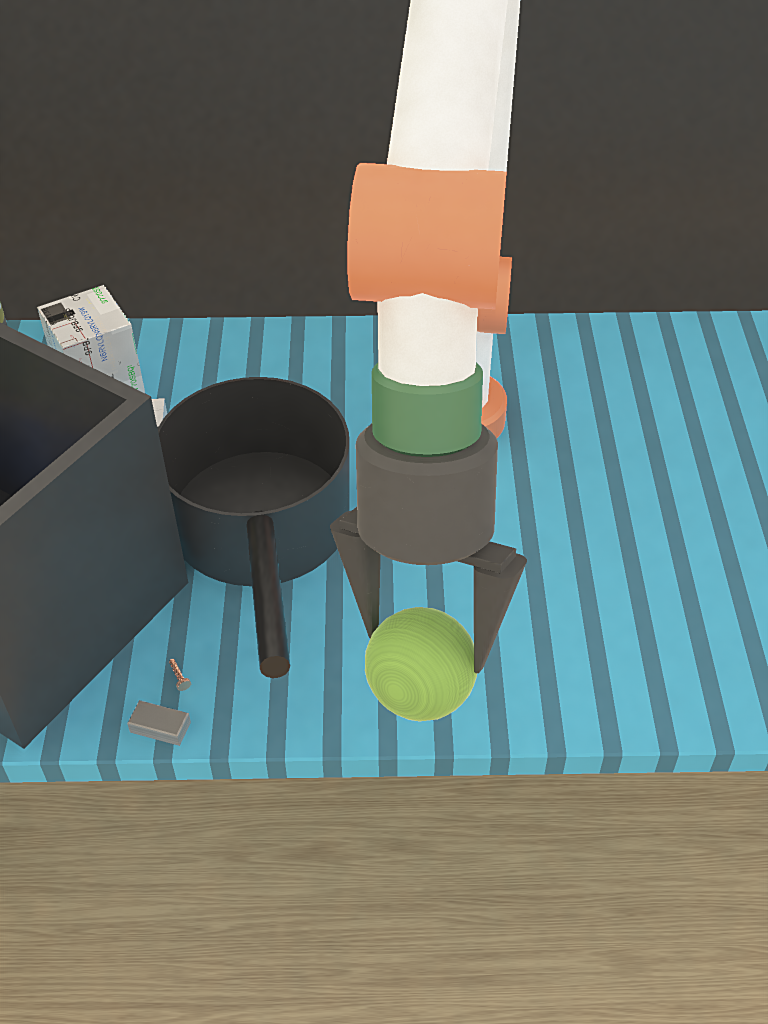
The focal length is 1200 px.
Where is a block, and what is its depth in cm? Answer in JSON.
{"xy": [159, 722], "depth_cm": 93.5}
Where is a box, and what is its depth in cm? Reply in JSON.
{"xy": [93, 334], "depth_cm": 112.9}
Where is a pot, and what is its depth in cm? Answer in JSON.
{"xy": [251, 471], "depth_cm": 113.3}
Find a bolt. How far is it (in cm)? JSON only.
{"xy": [182, 681], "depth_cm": 96.5}
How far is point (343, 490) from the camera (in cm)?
103.4
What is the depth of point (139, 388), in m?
1.20
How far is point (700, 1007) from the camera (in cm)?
155.9
